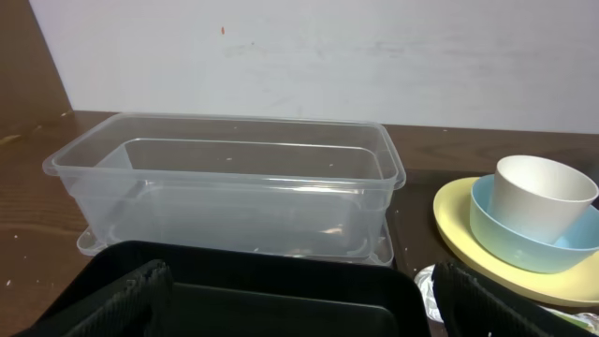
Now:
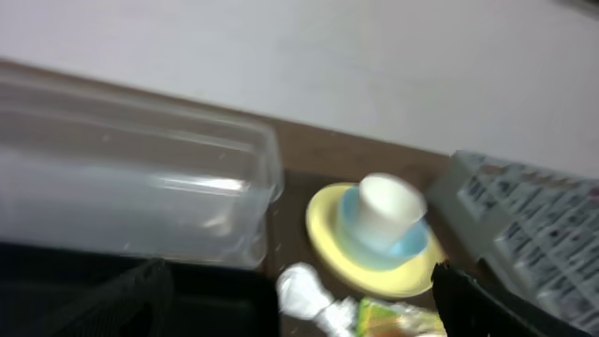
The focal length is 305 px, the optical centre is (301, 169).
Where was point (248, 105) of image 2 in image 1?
[350, 114]
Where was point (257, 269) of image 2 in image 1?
[387, 266]
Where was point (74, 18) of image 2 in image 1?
[198, 66]
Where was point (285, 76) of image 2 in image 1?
[385, 77]
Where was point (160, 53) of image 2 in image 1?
[265, 80]
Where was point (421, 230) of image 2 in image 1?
[598, 217]
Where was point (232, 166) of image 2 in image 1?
[345, 168]
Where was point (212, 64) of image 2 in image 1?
[312, 80]
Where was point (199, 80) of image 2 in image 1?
[302, 98]
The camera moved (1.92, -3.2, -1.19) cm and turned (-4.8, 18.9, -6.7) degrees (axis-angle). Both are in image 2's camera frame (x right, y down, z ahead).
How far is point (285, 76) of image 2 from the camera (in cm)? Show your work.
In image 1: (385, 77)
Lens distortion: small
With the camera's turn undone = (385, 77) rotated by (4.8, -18.9, 6.7) degrees = (295, 57)
Disparity in y = 57 - 76 = -19 px
Pixels from centre = 57 - 169 = -112 px
Depth = (focal length · move down - pixels from centre · move ahead) / disparity = (305 · (-3.2) - (-112) · (-1.19)) / (-19) = (-976 - 133.28) / (-19) = -1109.28 / (-19) = 58.4 cm
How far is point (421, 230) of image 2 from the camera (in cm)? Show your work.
In image 1: (598, 217)
Lens distortion: small
With the camera's turn undone = (598, 217) rotated by (4.8, -18.9, 6.7) degrees = (439, 206)
Disparity in y = 206 - 230 = -24 px
Pixels from centre = 206 - 169 = 37 px
Depth = (focal length · move down - pixels from centre · move ahead) / disparity = (305 · (-3.2) - 37 · (-1.19)) / (-24) = (-976 - (-44.03)) / (-24) = -931.97 / (-24) = 38.8 cm
